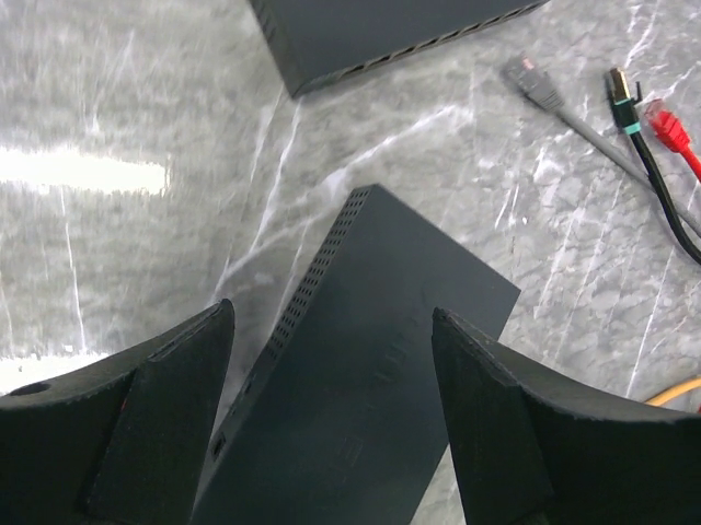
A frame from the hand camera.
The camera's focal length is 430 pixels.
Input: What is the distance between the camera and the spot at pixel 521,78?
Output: The spot at pixel 521,78 sits about 24.6 centimeters away.
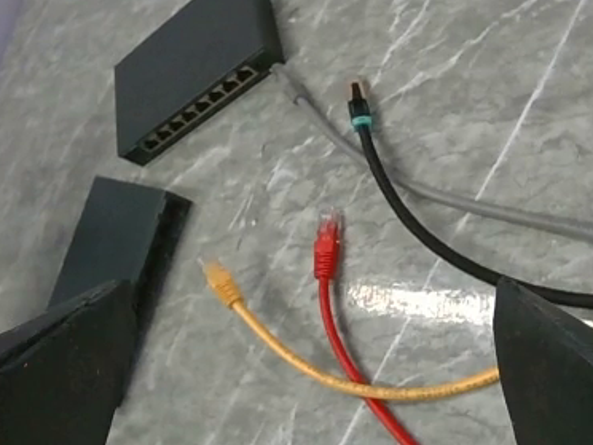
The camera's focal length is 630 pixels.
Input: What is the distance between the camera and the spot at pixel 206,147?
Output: The spot at pixel 206,147 sits about 48.1 centimeters away.
